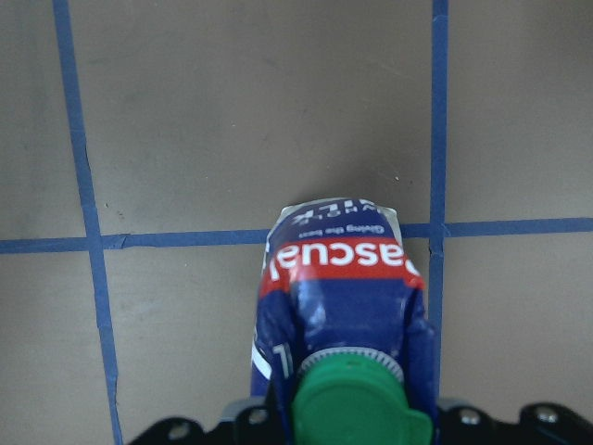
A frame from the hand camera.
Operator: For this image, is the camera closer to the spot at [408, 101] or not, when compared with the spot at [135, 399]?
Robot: Yes
